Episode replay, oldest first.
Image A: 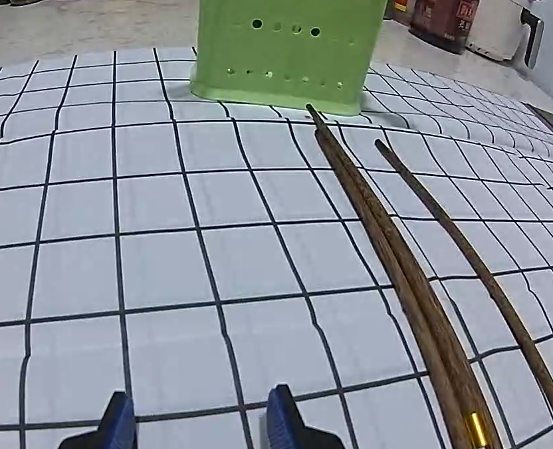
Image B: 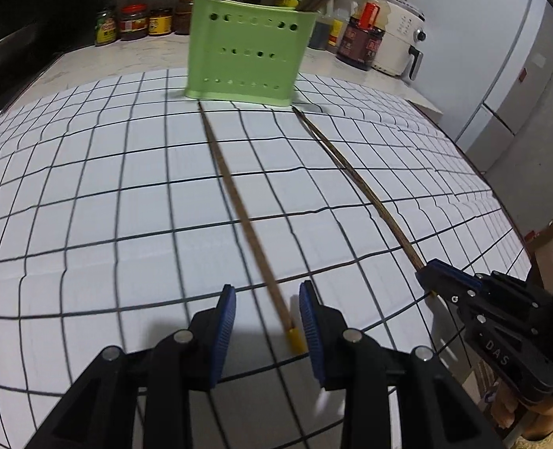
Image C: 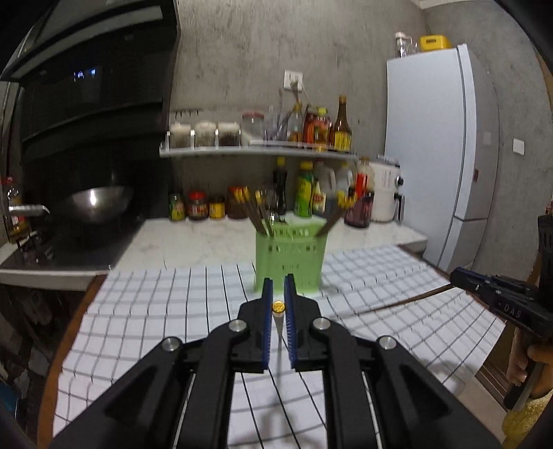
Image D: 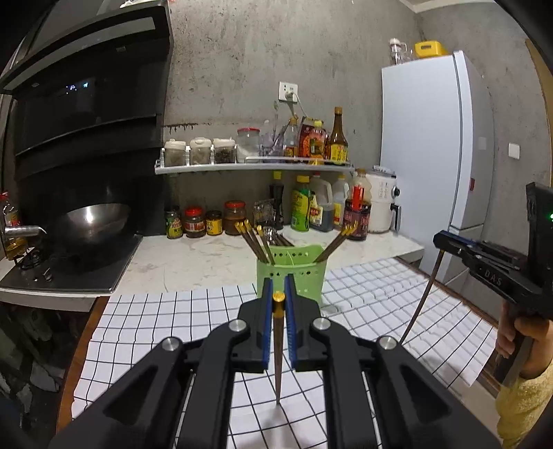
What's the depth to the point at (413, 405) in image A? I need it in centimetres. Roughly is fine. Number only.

15

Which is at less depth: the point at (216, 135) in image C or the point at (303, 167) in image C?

point at (216, 135) in image C

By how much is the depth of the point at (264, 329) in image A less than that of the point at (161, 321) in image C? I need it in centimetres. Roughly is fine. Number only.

15

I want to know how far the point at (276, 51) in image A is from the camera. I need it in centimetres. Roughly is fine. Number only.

29

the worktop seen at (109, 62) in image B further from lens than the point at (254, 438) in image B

yes

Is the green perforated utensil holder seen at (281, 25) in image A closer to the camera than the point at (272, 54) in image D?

yes

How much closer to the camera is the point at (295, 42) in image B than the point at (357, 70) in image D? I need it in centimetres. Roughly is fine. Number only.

60

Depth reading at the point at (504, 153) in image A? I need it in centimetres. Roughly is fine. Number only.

37

